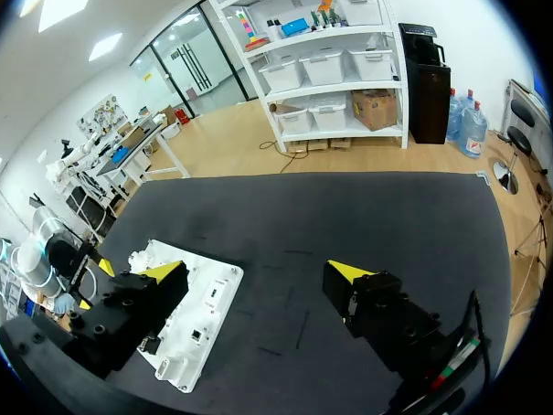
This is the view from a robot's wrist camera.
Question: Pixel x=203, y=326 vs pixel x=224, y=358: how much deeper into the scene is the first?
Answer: Roughly 0.033 metres.

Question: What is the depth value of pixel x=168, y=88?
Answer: 2.872 metres, roughly.

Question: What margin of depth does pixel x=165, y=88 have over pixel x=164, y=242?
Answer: Something like 2.453 metres.

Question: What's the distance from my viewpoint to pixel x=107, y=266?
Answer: I'd say 0.258 metres.

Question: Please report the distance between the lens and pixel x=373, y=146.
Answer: Roughly 1.368 metres from the viewpoint.

